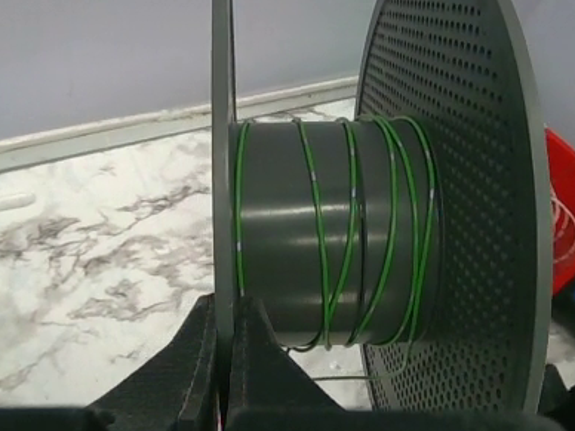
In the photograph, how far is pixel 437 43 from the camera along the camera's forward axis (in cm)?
17.1

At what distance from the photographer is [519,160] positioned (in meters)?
0.130

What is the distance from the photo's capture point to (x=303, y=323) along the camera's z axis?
6.86 inches

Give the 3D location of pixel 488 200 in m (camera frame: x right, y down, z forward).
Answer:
(0.048, -0.003, 0.143)

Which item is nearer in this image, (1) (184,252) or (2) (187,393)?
(2) (187,393)

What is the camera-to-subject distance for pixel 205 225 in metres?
0.618

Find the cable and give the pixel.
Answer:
(353, 206)

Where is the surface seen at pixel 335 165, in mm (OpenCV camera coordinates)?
(14, -15, 177)

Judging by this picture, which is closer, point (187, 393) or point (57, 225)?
point (187, 393)

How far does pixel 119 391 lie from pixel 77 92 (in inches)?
22.04

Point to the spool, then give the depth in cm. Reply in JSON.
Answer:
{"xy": [446, 169], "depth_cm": 16.6}

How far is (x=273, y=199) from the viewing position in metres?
0.169

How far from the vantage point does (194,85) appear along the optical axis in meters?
0.668

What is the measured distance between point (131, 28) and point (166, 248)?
0.216 metres

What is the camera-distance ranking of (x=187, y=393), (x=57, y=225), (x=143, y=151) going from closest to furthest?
(x=187, y=393) < (x=57, y=225) < (x=143, y=151)

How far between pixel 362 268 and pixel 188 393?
9.7 centimetres

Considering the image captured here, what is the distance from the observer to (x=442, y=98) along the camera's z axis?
0.169 metres

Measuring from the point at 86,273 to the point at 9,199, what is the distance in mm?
108

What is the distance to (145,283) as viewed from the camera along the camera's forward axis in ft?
1.865
